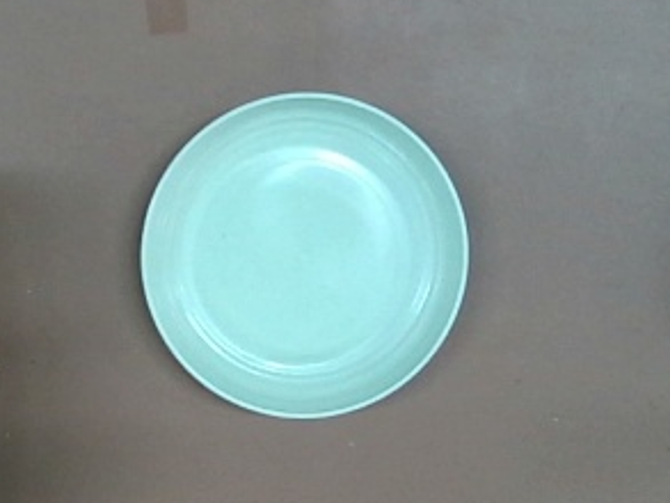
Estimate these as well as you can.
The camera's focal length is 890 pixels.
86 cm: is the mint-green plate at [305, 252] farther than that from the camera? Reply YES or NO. NO
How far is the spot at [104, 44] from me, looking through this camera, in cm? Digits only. 53.6
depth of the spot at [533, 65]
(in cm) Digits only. 57.4
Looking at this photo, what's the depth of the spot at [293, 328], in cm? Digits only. 56.0
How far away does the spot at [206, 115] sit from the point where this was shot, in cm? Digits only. 54.8
